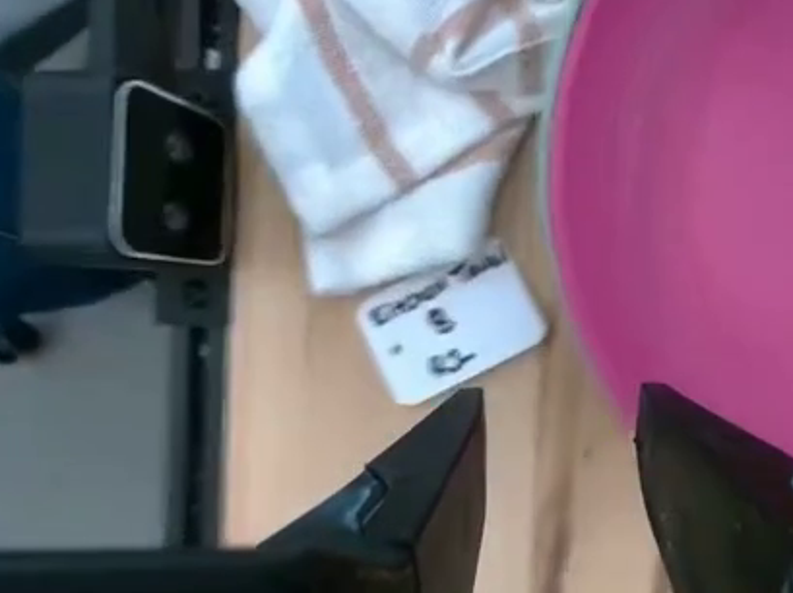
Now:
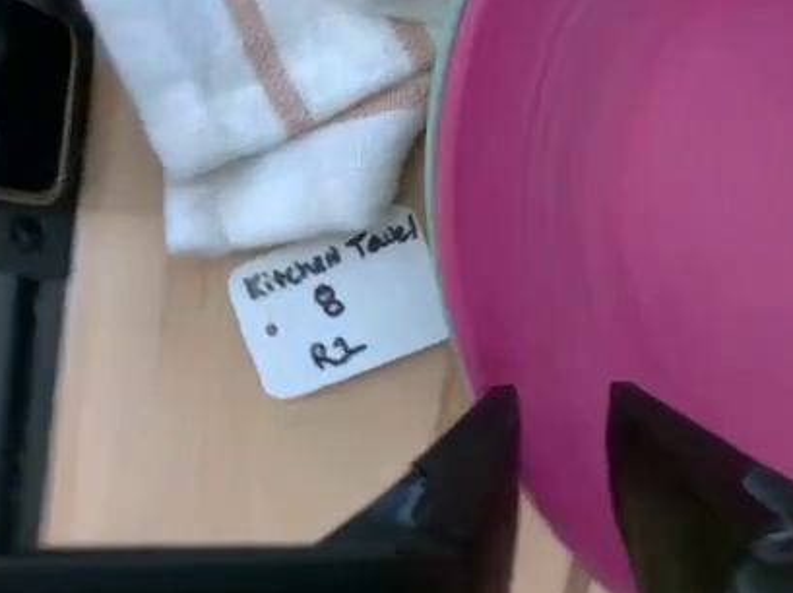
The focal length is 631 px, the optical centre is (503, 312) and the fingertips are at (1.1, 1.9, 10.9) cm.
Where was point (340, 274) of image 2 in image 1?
[448, 298]
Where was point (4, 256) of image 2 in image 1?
[180, 313]
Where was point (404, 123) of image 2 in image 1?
[490, 171]
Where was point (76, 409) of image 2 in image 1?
[243, 432]
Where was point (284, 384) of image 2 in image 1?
[408, 394]
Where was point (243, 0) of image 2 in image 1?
[357, 92]
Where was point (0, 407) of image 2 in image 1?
[182, 435]
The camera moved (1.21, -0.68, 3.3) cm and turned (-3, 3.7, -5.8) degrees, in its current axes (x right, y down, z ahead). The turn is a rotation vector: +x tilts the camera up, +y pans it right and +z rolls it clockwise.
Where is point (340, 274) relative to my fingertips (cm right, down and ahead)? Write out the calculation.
Match in image 1: (448, 298)
Lens distortion: small
Without the rotation = (448, 298) rotated by (3, -3.7, 5.8) degrees = (410, 257)
Disparity in x = 410 - 340 = 70 px
Pixels from centre = 410 - 503 = -93 px
Depth = (focal length * move right - pixels from centre * move ahead) / disparity = (631 * 1.21 - (-93) * 3.3) / 70 = (763.51 - (-306.9)) / 70 = 1070.41 / 70 = 15.3 cm
Right of the camera = (x - centre x) * depth / focal length = (340 - 503) * 15.3 / 631 = -4.0 cm
Down from the camera = (y - centre y) * depth / focal length = (274 - 312) * 15.3 / 631 = -0.9 cm
From the fingertips = (right, down, depth) - fingertips = (-4.0, -0.9, 15.3) - (1.1, 1.9, 10.9) = (-5.1, -2.8, 4.4) cm
Is that point where the fingertips would close? no
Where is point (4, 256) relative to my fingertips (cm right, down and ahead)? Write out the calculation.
Match in image 1: (180, 313)
Lens distortion: small
Without the rotation = (180, 313) rotated by (3, -3.7, 5.8) degrees = (129, 243)
Disparity in x = 129 - 4 = 125 px
Pixels from centre = 129 - 503 = -374 px
Depth = (focal length * move right - pixels from centre * move ahead) / disparity = (631 * 1.21 - (-374) * 3.3) / 125 = (763.51 - (-1234.2)) / 125 = 1997.71 / 125 = 16.0 cm
Right of the camera = (x - centre x) * depth / focal length = (4 - 503) * 16.0 / 631 = -12.7 cm
Down from the camera = (y - centre y) * depth / focal length = (256 - 312) * 16.0 / 631 = -1.4 cm
From the fingertips = (right, down, depth) - fingertips = (-12.7, -1.4, 16.0) - (1.1, 1.9, 10.9) = (-13.8, -3.3, 5.1) cm
Is that point where the fingertips would close? no
